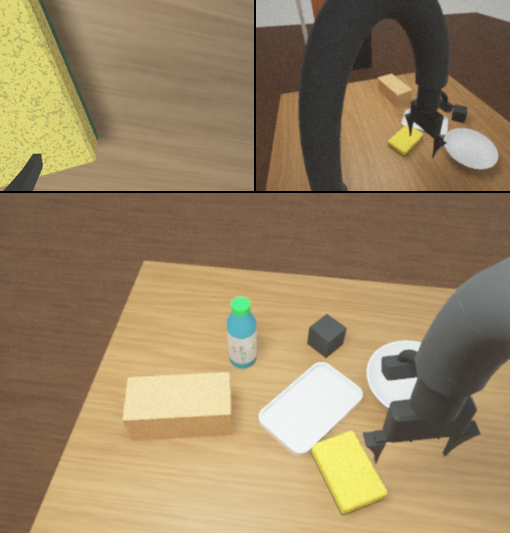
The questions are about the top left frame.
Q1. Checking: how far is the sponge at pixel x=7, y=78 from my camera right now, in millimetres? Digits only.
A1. 143

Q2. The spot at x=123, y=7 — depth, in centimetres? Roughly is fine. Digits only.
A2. 15

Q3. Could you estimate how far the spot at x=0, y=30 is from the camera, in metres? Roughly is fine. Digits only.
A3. 0.13

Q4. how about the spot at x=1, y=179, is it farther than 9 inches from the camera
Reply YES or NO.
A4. NO.

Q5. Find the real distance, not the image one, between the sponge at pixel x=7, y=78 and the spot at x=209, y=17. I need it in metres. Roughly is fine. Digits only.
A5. 0.11

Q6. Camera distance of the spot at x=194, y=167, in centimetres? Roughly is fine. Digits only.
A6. 20

